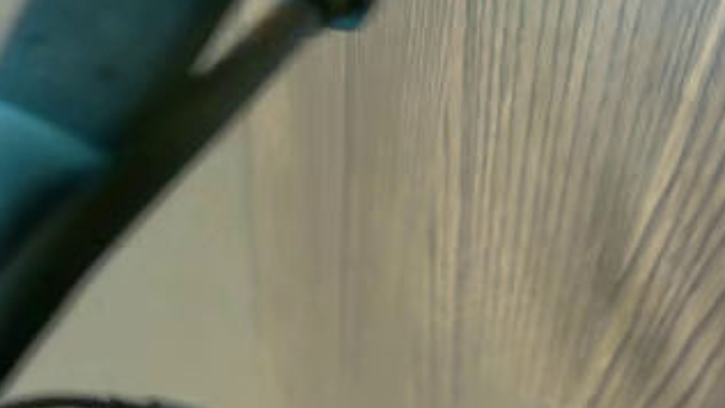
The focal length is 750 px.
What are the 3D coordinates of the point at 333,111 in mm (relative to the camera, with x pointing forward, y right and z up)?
(473, -18, 59)

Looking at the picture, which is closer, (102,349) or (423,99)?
(423,99)

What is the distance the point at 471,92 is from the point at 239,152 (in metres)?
0.337

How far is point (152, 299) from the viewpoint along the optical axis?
68.3 cm

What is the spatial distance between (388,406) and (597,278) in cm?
26.9

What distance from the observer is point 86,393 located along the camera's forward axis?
703 mm

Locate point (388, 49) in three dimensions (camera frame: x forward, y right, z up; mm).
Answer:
(397, 14, 82)

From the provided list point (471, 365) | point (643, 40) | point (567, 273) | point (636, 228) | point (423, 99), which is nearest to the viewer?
point (643, 40)

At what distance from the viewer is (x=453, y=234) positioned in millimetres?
395

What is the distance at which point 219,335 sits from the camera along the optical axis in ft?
2.482

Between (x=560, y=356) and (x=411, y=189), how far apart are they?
0.125m

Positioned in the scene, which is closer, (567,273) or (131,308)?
(567,273)

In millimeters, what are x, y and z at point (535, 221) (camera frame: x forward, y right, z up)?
(332, 77, -8)

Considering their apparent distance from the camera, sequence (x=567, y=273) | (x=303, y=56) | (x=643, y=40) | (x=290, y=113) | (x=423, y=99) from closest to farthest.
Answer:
(x=643, y=40) → (x=567, y=273) → (x=423, y=99) → (x=303, y=56) → (x=290, y=113)

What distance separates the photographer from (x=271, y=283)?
2.272 feet

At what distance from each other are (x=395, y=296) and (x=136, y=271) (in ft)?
0.934

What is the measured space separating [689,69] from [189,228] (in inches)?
19.55

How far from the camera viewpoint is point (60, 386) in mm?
683

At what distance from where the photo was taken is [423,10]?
35.9 cm

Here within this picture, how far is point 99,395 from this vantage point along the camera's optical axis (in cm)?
71.0

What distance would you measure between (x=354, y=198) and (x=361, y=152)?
4.0 cm

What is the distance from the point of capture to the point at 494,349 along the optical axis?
391 mm

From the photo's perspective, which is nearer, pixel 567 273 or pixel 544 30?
pixel 544 30
